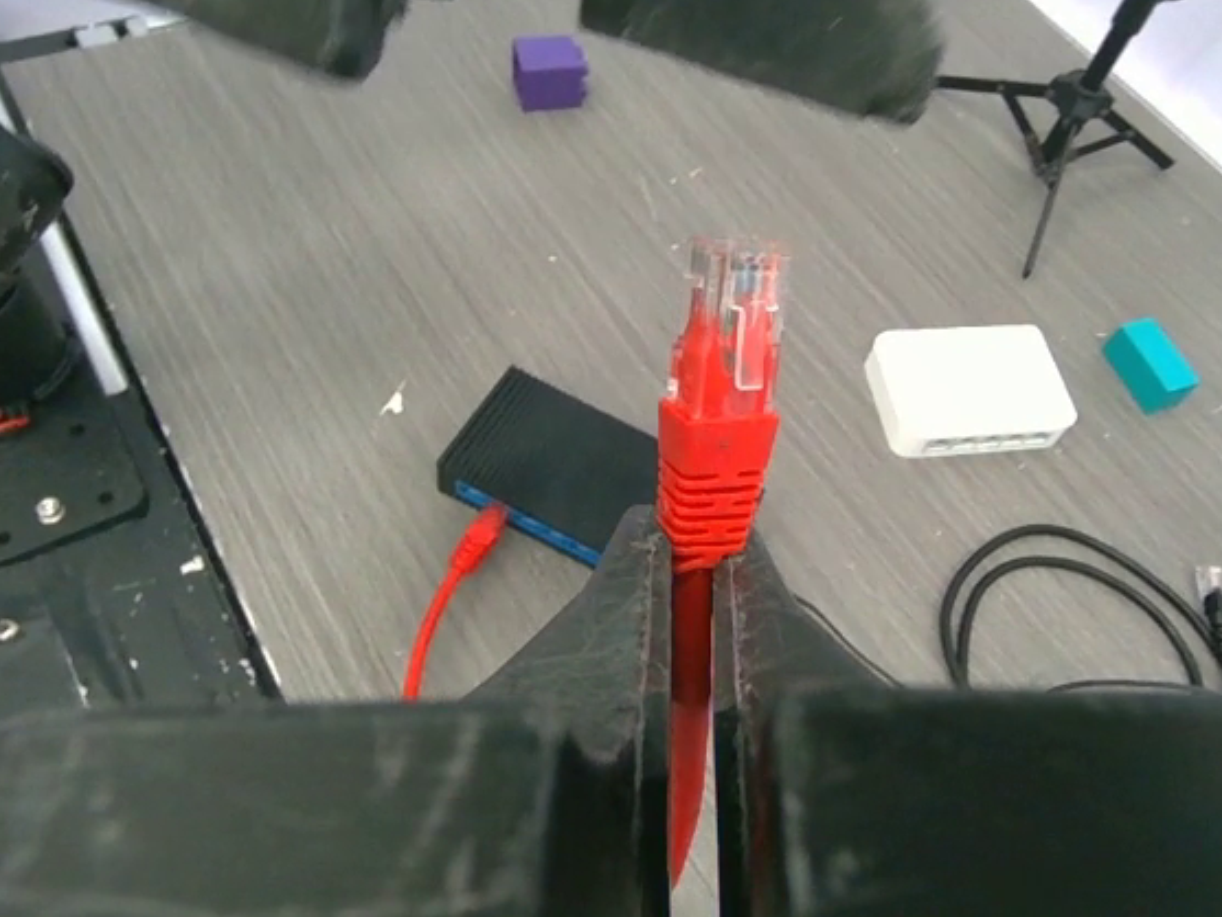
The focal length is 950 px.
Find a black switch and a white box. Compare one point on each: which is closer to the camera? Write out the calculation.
Black switch: pixel (545, 448), depth ~ 44.6 cm
White box: pixel (972, 389), depth ~ 51.3 cm
Comparison: 44.6 < 51.3
Closer: black switch
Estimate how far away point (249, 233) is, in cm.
51.5
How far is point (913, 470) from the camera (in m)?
0.506
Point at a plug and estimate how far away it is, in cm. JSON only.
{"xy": [731, 338], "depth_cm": 11.3}
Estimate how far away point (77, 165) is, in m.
0.519
